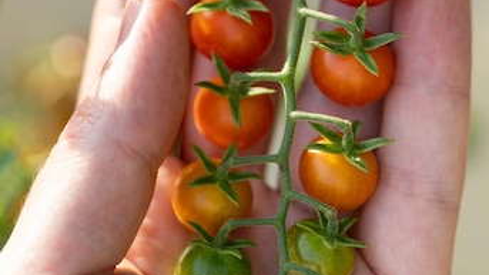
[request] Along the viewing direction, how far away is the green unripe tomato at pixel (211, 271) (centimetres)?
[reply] It's about 29.3 centimetres away.
